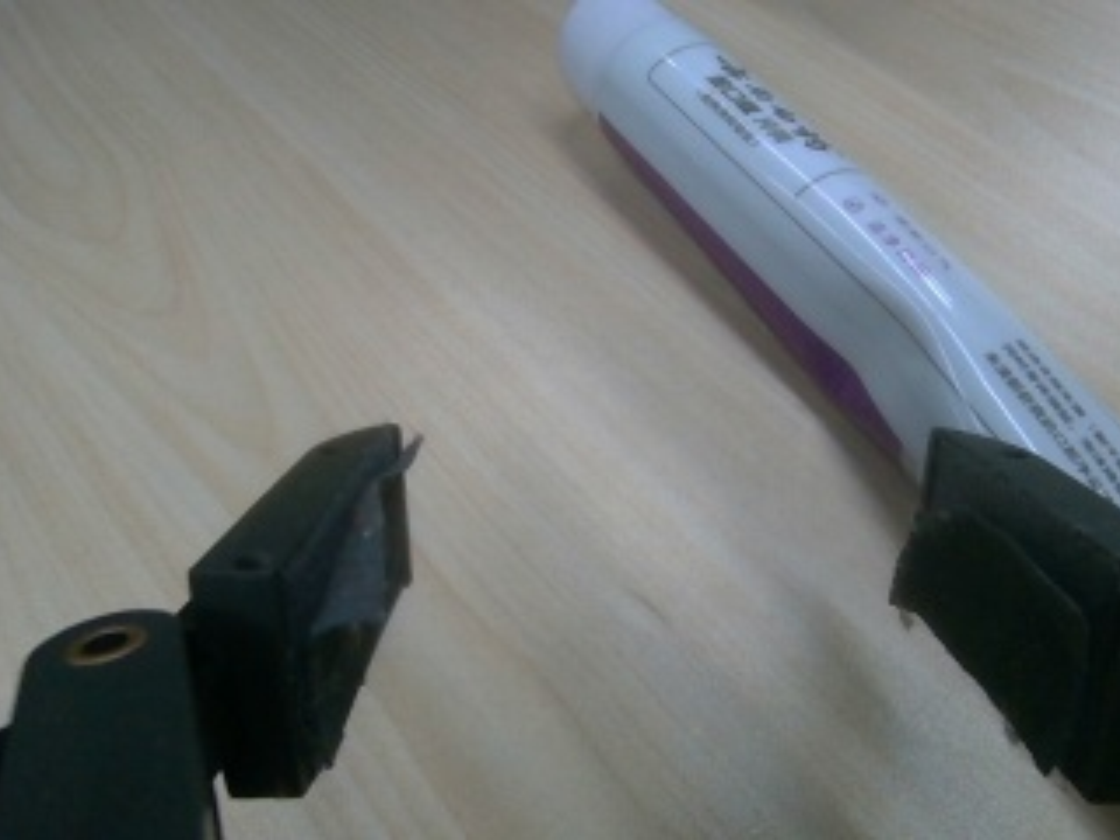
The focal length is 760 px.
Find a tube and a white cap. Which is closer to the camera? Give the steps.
Tube: pixel (918, 355), depth ≈ 12.4 cm
White cap: pixel (582, 43), depth ≈ 16.9 cm
Comparison: 12.4 < 16.9
Closer: tube
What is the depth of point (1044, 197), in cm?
17.4
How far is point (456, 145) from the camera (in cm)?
19.0
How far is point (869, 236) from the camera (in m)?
0.13
